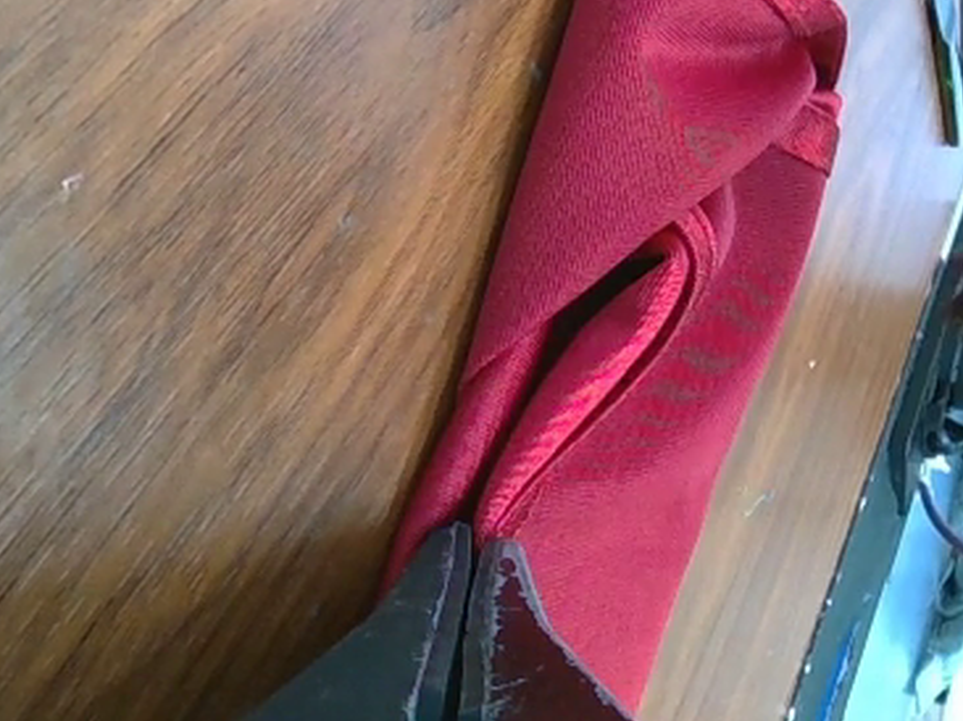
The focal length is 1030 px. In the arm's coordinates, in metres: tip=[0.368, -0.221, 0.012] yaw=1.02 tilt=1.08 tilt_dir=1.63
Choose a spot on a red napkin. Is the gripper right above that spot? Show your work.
Red napkin: at (659, 227)
Going straight down, the gripper lands at: (429, 543)
Error right in the picture: about 0.031 m
Error up in the picture: about 0.045 m
Picture right, in the arm's axes = (cos(yaw), sin(yaw)) = (cos(1.02), sin(1.02)) = (0.523, 0.852)
Picture up, in the arm's axes = (-sin(yaw), cos(yaw)) = (-0.852, 0.523)
Move = error right * picture right + error up * picture up = 0.031 * (0.523, 0.852) + 0.045 * (-0.852, 0.523) = (-0.022, 0.050) m
Goal = tip + move = (0.368, -0.221) + (-0.022, 0.050) = (0.346, -0.171) m
Distance to move = sqrt((-0.022)^2 + 0.050^2) = 0.055 m
Lined up (within 0.02 m)? 0.055 >= 0.02, so no
